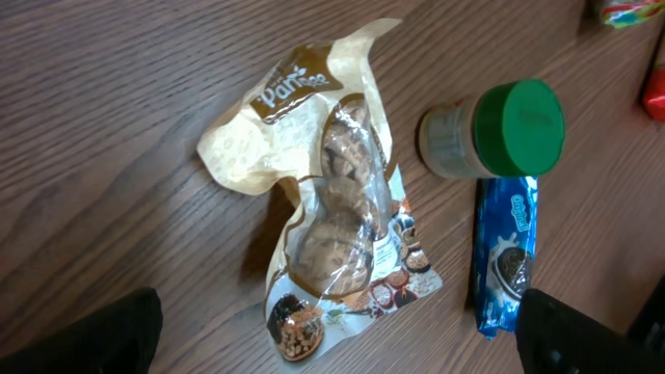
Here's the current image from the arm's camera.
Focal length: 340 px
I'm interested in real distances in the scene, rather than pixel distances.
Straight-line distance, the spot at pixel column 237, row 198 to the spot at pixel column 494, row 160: 17.4 cm.
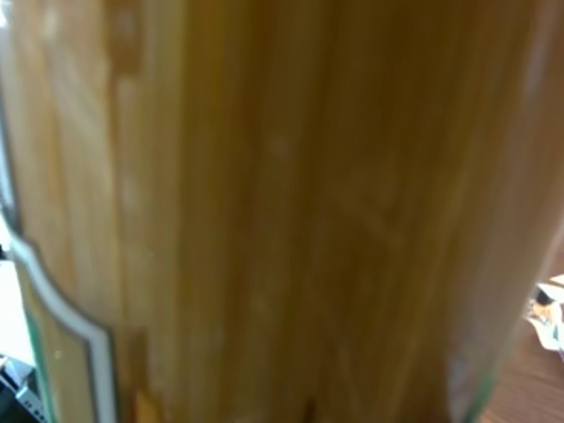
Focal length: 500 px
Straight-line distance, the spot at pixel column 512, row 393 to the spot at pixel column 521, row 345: 6.2 cm.
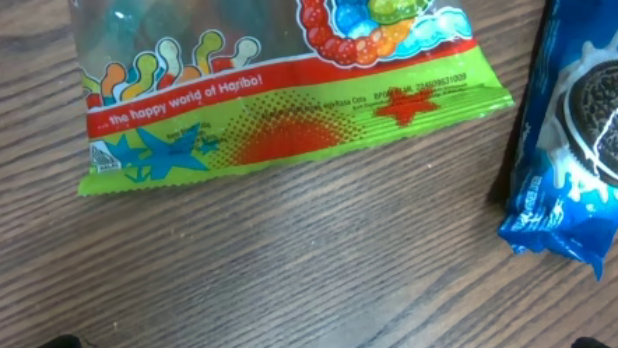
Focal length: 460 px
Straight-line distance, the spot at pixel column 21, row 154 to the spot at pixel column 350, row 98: 11.9 cm.
